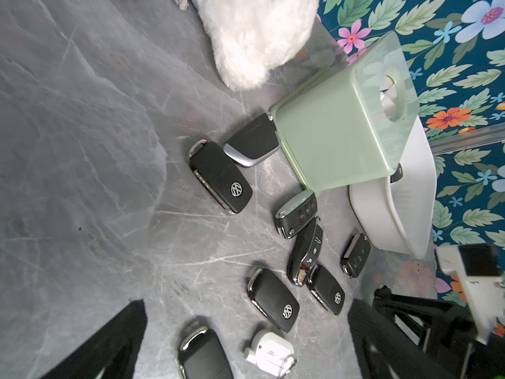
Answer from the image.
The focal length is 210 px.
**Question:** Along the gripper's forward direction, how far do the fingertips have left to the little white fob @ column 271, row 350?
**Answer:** Around 5.1 centimeters.

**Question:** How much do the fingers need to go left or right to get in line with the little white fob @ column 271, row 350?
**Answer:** Right 1.8 centimeters.

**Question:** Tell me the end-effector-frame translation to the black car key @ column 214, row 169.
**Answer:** Left 3.2 centimeters; up 2.1 centimeters; forward 11.0 centimeters.

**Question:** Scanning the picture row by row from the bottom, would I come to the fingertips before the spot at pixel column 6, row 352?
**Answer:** No.

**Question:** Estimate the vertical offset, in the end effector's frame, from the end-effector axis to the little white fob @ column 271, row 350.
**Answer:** Down 12.6 centimeters.

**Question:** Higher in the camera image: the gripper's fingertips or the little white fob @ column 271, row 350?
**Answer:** The gripper's fingertips.

